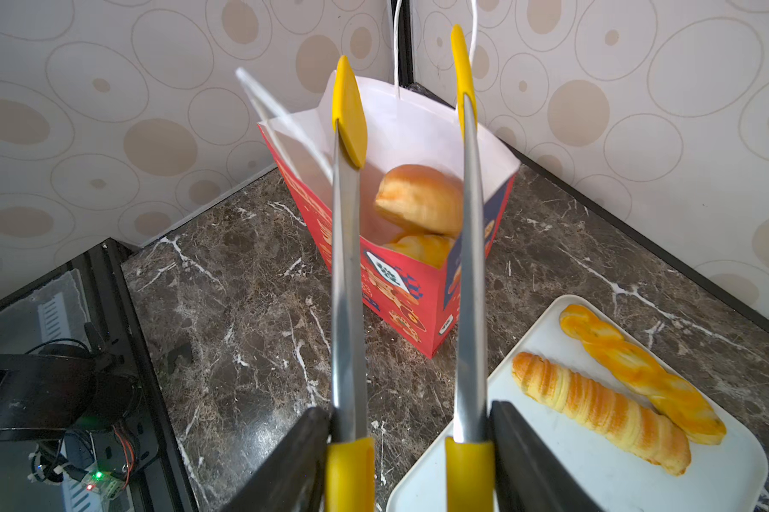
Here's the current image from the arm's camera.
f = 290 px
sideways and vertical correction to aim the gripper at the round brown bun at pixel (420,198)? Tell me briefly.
About 0.8cm right and 1.7cm up.

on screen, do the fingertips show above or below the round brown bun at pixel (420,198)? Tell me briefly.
In the photo, the fingertips are below the round brown bun at pixel (420,198).

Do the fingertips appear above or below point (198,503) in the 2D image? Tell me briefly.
The fingertips appear above point (198,503) in the 2D image.

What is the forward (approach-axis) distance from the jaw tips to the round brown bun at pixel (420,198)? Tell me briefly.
Close to 18.2cm.

